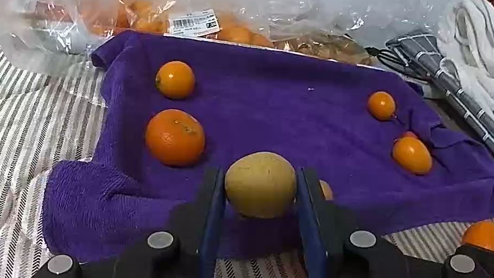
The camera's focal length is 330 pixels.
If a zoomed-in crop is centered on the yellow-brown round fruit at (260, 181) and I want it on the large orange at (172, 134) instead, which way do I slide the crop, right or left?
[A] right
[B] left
B
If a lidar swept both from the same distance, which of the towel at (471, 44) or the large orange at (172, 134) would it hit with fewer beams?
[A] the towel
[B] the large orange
B
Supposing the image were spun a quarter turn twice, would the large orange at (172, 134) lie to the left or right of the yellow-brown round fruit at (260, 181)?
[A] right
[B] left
A
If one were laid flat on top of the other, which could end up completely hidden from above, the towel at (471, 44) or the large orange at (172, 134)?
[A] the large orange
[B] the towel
A
